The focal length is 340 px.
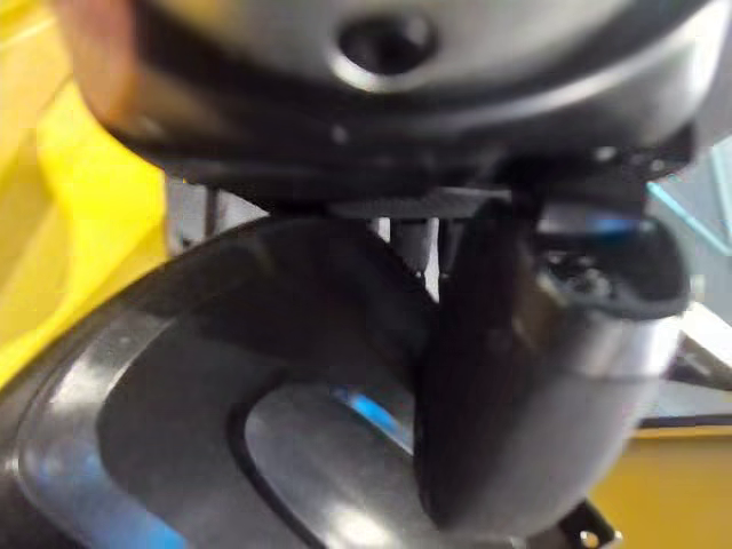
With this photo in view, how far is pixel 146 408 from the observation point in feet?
0.256

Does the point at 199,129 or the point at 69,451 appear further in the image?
the point at 69,451

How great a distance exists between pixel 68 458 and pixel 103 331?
2.7 cm

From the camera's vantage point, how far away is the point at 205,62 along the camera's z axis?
4.2cm

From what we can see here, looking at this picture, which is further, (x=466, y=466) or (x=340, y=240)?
(x=340, y=240)

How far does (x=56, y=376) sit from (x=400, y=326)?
2.94 inches

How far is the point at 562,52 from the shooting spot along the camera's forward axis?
0.133 feet

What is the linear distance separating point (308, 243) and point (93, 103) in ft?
0.145

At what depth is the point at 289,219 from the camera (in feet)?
0.262

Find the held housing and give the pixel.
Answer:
[229,435]

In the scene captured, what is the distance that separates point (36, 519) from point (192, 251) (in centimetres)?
6.2

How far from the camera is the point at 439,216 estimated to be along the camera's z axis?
6.9 centimetres

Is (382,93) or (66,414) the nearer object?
(382,93)

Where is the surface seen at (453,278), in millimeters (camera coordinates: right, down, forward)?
(14, -3, 66)

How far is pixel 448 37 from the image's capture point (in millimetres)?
40

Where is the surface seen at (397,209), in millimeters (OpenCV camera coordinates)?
(3, -17, 69)

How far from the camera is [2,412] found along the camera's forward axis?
0.068m

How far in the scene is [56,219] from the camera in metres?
0.270
